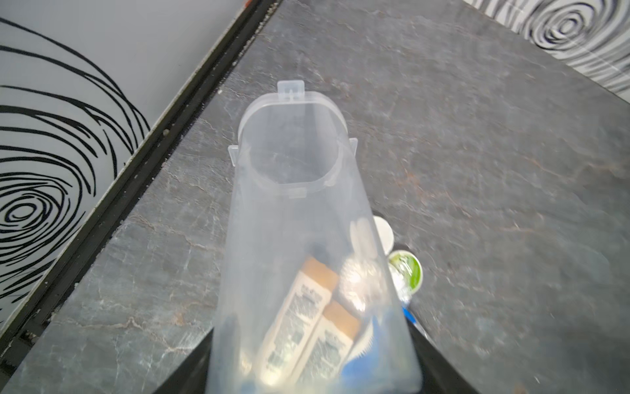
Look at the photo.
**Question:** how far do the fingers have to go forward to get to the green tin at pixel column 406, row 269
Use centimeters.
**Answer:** roughly 12.7 cm

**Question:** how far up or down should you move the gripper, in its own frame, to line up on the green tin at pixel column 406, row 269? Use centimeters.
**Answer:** 9.1 cm down

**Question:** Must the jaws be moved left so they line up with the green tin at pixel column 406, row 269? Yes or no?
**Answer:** no

